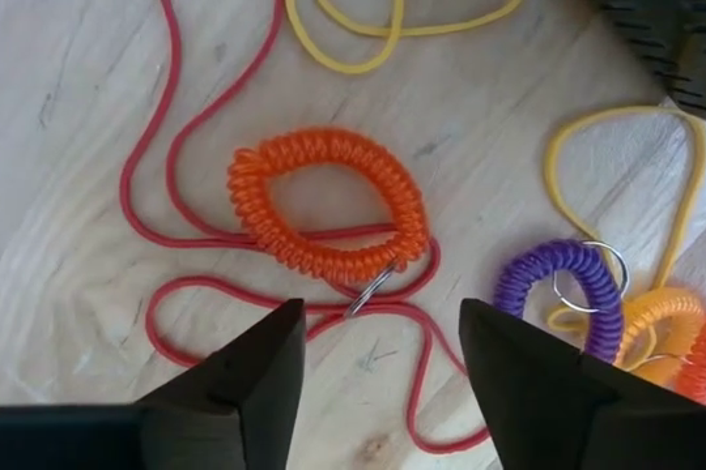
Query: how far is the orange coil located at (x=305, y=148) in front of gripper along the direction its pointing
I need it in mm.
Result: 15 millimeters.
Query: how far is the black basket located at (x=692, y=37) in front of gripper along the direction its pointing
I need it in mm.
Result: 7 millimeters.
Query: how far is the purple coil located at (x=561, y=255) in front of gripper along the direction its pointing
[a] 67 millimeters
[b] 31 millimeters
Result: b
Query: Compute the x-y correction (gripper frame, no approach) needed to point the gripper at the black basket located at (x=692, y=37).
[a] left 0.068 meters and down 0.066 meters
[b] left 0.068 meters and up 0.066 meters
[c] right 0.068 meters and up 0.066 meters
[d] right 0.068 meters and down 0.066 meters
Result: c
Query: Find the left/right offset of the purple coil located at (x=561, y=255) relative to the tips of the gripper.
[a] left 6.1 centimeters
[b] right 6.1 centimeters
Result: b
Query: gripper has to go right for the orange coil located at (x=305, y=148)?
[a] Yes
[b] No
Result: b
